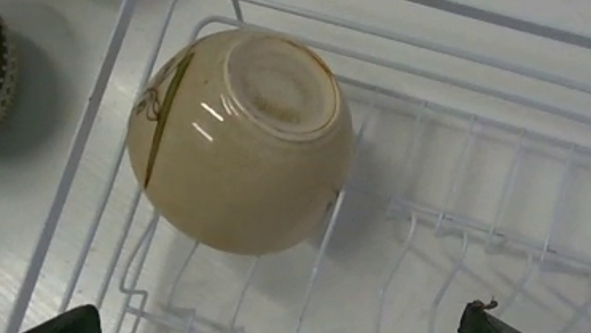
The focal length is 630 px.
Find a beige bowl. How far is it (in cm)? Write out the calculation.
Location: (239, 129)
Endpoints: (187, 234), (300, 45)
Size in the image = sqrt((300 - 187)^2 + (234 - 45)^2) = 220 px
True size: about 10.5 cm
Distance = focal length * true size / size in the image = 630 * 10.5 / 220 = 30.1 cm
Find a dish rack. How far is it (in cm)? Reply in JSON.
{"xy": [590, 184], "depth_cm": 37.6}
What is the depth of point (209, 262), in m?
0.396
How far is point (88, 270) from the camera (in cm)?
40.4
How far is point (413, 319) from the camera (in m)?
0.379
